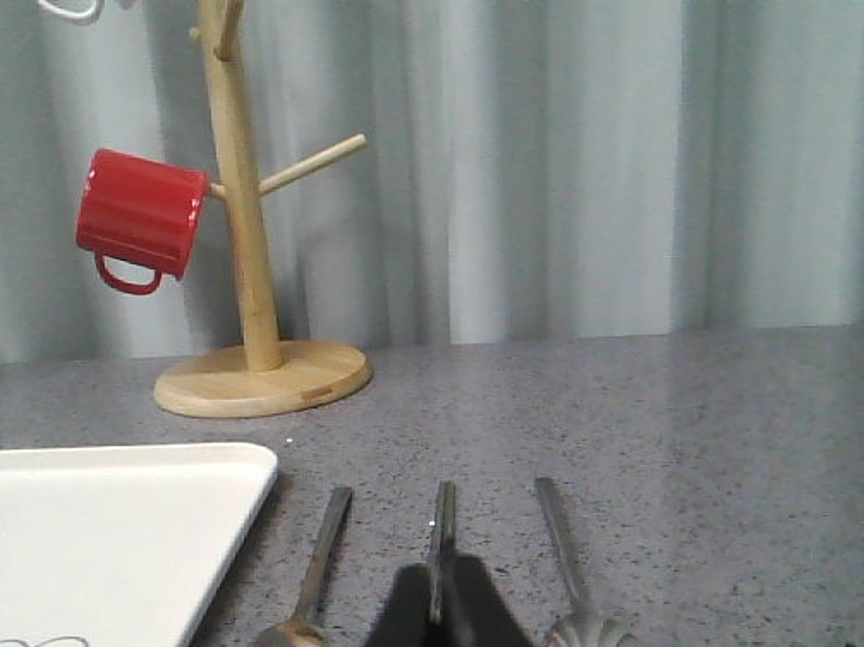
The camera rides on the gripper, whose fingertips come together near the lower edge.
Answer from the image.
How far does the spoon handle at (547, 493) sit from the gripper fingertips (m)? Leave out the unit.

0.296

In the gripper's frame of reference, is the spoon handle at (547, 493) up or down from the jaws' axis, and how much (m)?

down: 0.117

